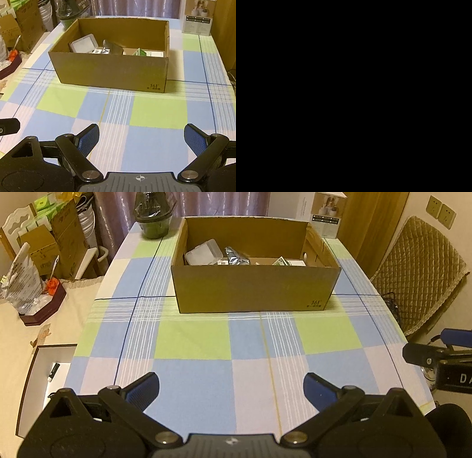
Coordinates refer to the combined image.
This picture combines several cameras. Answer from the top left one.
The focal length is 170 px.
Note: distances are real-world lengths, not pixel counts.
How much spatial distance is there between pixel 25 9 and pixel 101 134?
131.0 cm

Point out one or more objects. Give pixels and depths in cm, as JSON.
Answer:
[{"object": "white carton", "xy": [198, 12], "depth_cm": 57.1}]

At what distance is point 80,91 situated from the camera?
0.510 meters

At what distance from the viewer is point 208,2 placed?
0.528 metres

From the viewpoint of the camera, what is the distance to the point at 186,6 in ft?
1.869

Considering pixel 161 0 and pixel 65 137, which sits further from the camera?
pixel 161 0

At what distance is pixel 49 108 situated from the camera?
0.476 metres

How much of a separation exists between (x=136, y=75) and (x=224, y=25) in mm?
668

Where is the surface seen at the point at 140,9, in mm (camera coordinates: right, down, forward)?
(214, -874, 1536)

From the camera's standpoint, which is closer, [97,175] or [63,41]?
[97,175]

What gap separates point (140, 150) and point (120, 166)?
61mm

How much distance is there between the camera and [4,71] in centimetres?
101.6

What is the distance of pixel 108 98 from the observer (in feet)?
1.576

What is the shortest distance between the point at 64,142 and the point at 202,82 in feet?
1.620

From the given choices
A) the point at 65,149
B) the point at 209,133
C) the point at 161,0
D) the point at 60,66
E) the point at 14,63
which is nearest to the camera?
the point at 65,149

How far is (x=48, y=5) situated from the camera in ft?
4.782

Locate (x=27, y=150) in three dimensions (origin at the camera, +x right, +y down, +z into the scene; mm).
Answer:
(-50, 30, 80)

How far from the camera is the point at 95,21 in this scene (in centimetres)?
56.0
